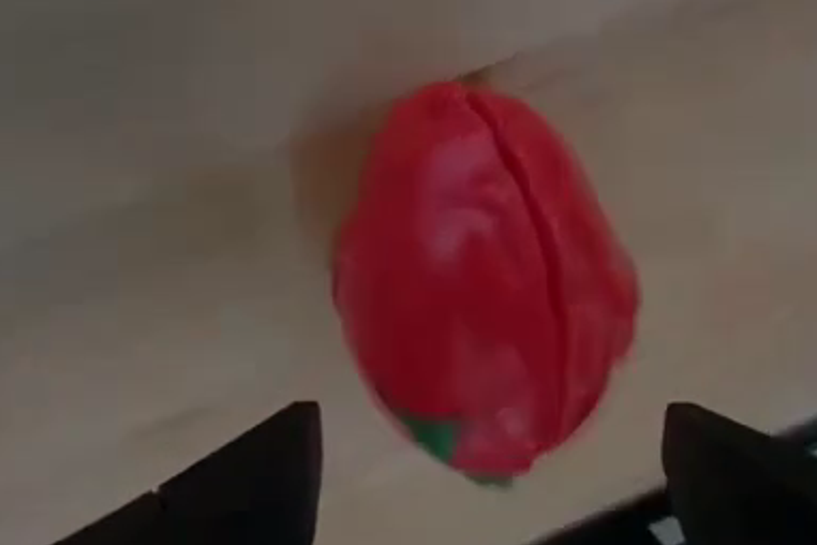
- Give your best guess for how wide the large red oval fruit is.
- 0.041 m
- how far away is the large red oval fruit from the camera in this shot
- 0.093 m
